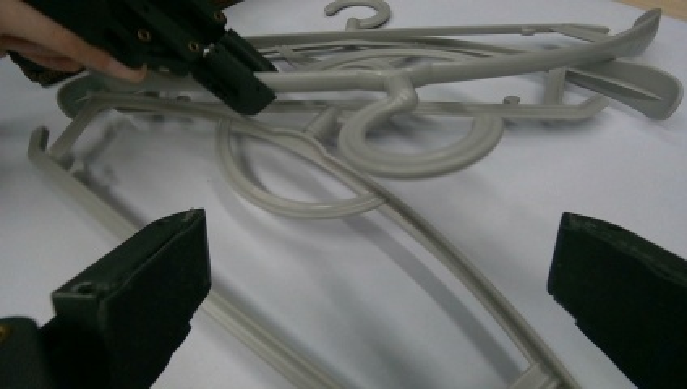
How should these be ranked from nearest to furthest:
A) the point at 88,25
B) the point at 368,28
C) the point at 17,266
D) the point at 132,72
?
1. the point at 88,25
2. the point at 132,72
3. the point at 17,266
4. the point at 368,28

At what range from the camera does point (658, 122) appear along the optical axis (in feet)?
0.74

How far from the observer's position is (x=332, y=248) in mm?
191

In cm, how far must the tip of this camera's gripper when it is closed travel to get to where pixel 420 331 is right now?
8.1

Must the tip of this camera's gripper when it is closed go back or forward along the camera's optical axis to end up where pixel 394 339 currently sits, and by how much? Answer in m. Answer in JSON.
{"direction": "forward", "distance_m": 0.049}

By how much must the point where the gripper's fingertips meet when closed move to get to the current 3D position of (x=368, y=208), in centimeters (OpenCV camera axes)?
(0.5, 0.1, 8.1)

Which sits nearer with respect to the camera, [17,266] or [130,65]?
[130,65]

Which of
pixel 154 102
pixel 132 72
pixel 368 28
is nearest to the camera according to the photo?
pixel 132 72

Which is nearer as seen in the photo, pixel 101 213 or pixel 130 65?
pixel 130 65

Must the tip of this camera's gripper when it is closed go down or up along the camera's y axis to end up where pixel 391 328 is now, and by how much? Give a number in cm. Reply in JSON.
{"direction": "down", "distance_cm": 5.6}

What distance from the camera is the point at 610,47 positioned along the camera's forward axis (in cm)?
23.1

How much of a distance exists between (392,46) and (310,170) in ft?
0.46

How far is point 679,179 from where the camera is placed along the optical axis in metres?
0.20

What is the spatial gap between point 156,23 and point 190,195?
0.10 metres

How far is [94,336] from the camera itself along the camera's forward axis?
0.185ft

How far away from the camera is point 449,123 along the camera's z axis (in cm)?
24.0

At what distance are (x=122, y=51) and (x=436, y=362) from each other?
0.20 meters

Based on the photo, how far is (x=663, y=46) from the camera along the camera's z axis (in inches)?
10.62

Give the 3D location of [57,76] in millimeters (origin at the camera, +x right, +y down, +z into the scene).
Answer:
(-252, -103, 308)

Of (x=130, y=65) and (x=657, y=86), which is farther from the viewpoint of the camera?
(x=657, y=86)

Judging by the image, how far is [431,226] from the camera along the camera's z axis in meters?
0.19

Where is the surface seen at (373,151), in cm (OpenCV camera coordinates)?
(1.2, -1.7, 14.2)

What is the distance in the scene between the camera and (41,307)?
0.610ft

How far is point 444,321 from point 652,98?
196mm

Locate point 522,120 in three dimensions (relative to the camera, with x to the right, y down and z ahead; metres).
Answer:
(0.120, -0.049, 0.235)

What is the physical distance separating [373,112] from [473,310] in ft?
0.34

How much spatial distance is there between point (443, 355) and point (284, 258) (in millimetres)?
91
